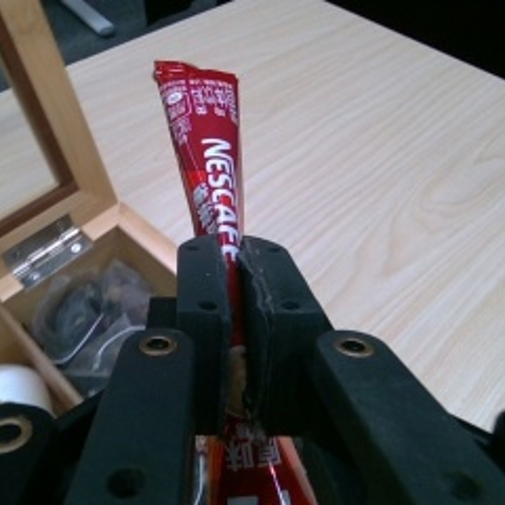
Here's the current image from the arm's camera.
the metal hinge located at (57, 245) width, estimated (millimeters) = 20
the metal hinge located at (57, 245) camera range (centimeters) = 22.3
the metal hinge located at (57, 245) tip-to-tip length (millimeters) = 38
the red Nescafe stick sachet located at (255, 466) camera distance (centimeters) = 8.7
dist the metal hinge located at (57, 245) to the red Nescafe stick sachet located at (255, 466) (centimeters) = 16.3
